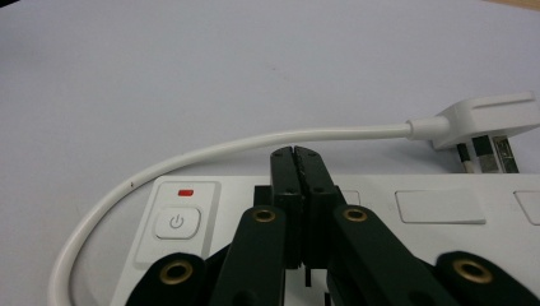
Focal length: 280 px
(1) After trading the spots of the power strip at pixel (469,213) and the power button at pixel (178,219), which way would the power button at pixel (178,219) have moved in the picture, right or left?
1: left
2: right
Solution: 2
(2) An instruction says 'move ___ from the power strip to reach the power button at pixel (178,219)' in the camera's view. Which word would make it wrong, left or right?
1: right
2: left
Solution: 1
